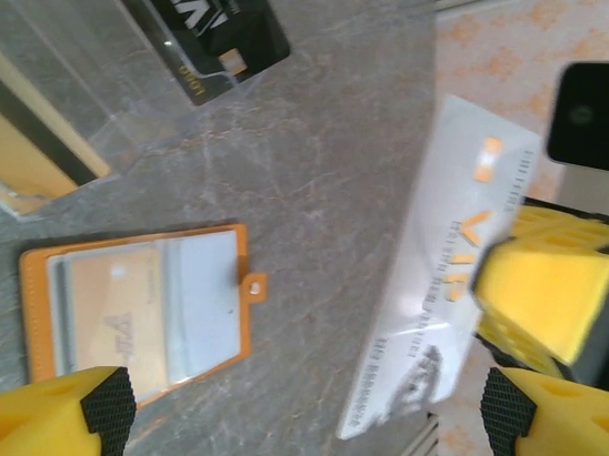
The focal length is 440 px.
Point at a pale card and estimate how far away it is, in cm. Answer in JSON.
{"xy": [440, 291], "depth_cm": 11.4}
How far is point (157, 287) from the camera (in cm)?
26.6
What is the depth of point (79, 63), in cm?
23.4
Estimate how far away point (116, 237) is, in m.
0.255
